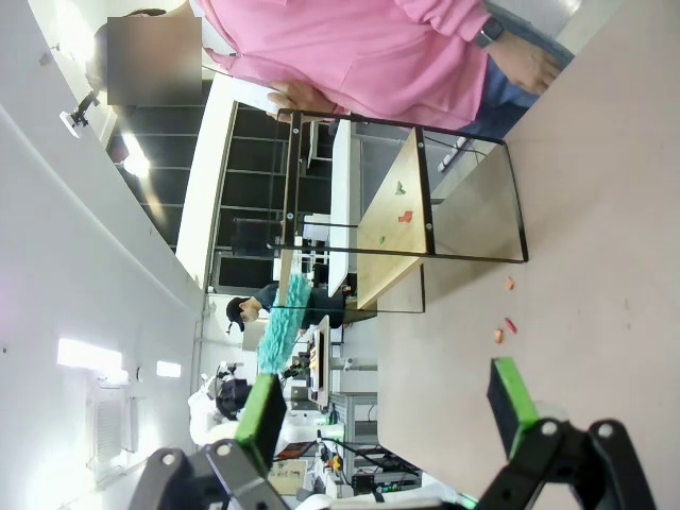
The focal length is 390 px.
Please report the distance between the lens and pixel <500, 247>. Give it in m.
0.60
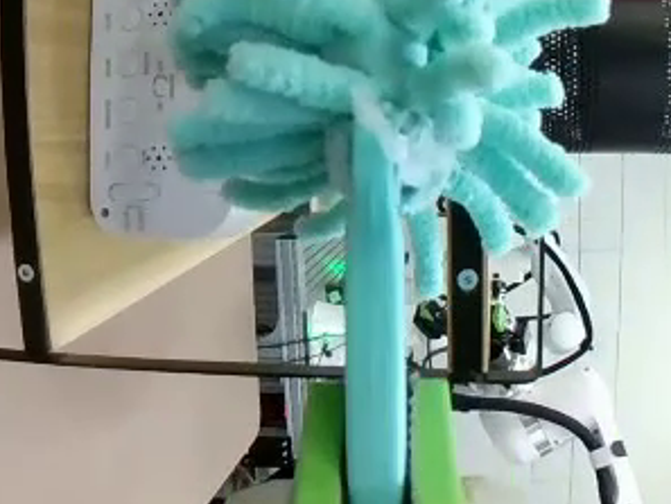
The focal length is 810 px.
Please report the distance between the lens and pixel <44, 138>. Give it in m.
0.32
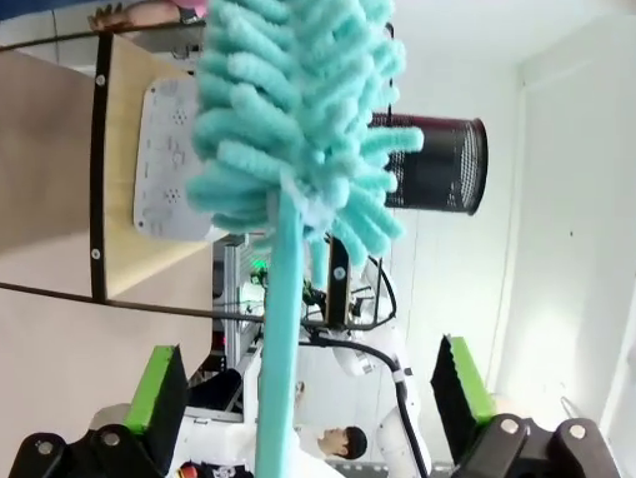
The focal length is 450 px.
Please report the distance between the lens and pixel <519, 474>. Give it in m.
0.09
